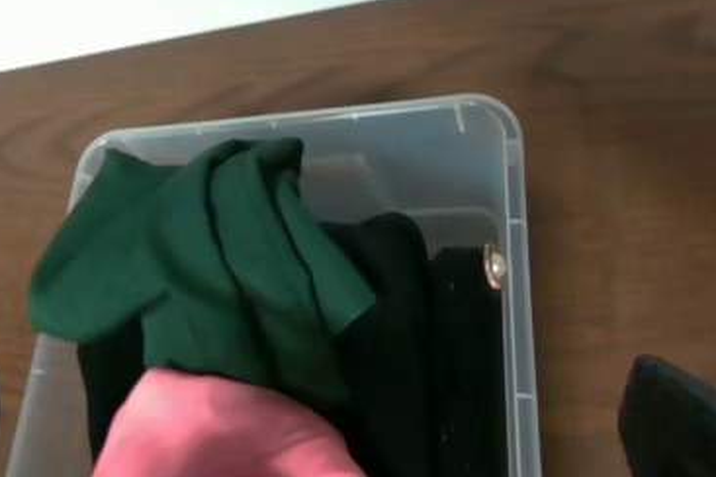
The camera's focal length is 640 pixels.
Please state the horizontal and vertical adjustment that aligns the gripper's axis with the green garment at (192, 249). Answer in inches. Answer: left 2.3 / down 3.9
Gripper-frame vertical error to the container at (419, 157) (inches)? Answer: down 3.5
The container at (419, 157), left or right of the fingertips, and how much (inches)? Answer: right 2.7
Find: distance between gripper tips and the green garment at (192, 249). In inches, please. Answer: 9.2
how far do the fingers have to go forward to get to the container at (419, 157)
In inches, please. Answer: 11.9
